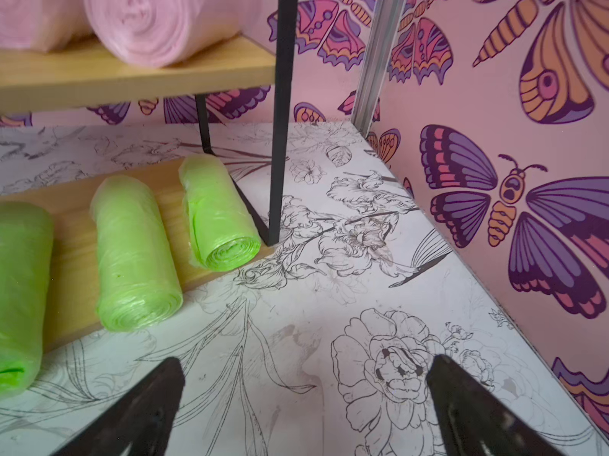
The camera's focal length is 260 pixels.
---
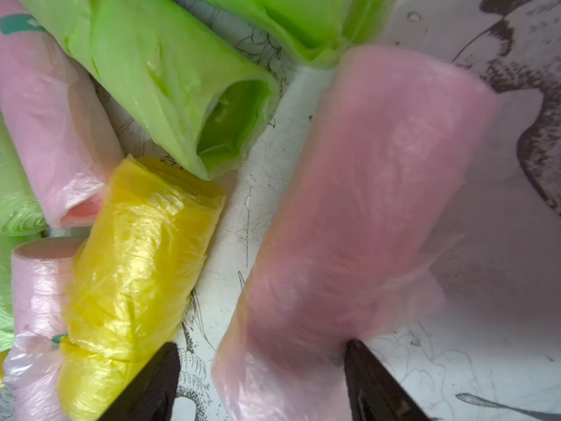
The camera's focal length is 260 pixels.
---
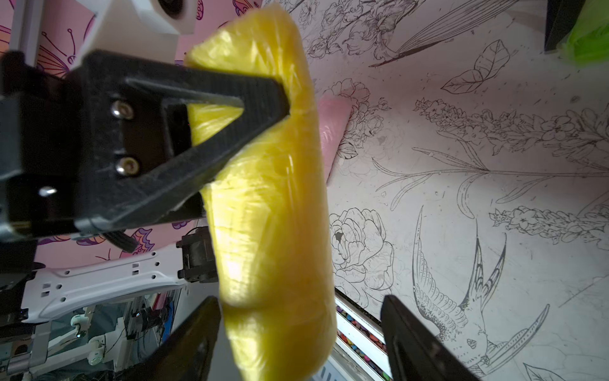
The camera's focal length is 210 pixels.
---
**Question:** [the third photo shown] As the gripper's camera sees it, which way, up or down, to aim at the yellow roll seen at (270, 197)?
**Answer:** up

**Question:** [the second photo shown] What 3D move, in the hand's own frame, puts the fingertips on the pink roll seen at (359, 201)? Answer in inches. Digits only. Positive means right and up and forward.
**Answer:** 1.2, 2.1, 0.4

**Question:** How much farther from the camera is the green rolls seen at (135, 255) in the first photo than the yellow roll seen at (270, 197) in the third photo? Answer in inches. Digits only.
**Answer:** 4.7

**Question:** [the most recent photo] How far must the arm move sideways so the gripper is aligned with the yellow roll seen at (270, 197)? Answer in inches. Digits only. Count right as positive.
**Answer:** -0.5

